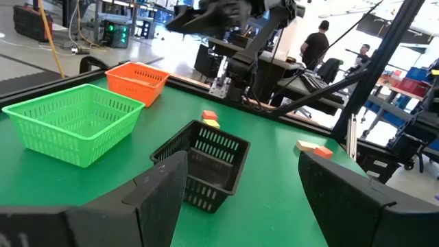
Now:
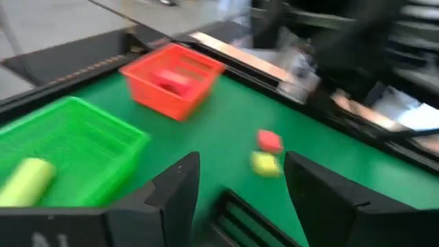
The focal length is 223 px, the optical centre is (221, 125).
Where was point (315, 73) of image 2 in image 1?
[230, 78]
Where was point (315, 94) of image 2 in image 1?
[231, 91]
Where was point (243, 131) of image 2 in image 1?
[191, 112]
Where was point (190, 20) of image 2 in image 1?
hidden
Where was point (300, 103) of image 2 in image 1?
[222, 98]
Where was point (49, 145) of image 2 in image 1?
[71, 112]
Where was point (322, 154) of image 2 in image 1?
[242, 122]
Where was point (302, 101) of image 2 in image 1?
[223, 96]
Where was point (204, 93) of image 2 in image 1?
[159, 91]
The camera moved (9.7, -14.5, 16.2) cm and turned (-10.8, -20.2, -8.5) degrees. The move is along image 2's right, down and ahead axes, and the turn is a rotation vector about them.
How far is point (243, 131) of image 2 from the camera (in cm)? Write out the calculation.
In image 1: (191, 112)
Lens distortion: small
Corrected for the turn = (191, 112) rotated by (10.8, 20.2, 8.5) degrees = (277, 69)
Shift in y = 69 - 131 = -62 px
Pixels from centre = 69 - 125 = -56 px
Depth = (focal length * move down - pixels from centre * move ahead) / shift = (223 * (-14.5) - (-56) * 16.2) / (-62) = (-3233.5 - (-907.2)) / (-62) = -2326.3 / (-62) = 37.5 cm
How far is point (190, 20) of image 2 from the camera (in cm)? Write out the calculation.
In image 1: hidden, so can't triangulate
Depth: about 304.6 cm
